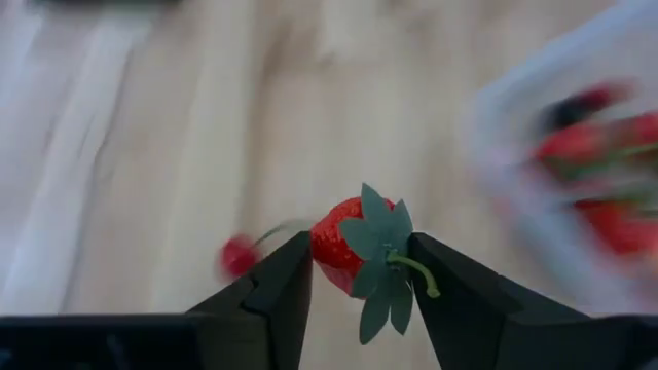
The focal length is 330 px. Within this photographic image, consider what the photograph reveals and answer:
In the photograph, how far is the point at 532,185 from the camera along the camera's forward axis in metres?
0.200

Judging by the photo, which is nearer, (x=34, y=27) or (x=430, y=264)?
(x=430, y=264)

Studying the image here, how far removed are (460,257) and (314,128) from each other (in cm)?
14.5

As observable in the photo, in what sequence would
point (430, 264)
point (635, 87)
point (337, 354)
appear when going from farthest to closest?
point (635, 87)
point (337, 354)
point (430, 264)

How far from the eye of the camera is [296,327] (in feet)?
0.262

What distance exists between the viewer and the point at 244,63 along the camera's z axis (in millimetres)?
227

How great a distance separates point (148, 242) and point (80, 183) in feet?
0.195

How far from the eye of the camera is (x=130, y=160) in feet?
0.674

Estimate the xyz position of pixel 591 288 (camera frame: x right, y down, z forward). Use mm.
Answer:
(144, 55, 182)

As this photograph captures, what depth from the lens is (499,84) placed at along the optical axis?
221mm

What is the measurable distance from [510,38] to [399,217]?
0.198 meters

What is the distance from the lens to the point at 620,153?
204mm

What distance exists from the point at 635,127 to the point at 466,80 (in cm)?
11.0

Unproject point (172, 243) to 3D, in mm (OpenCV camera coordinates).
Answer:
(-92, 31, 190)

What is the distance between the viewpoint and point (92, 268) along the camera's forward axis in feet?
0.610

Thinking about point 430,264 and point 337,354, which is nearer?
point 430,264

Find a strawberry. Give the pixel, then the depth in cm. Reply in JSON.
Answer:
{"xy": [341, 243], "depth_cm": 9.9}

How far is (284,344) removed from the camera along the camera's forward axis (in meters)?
0.068
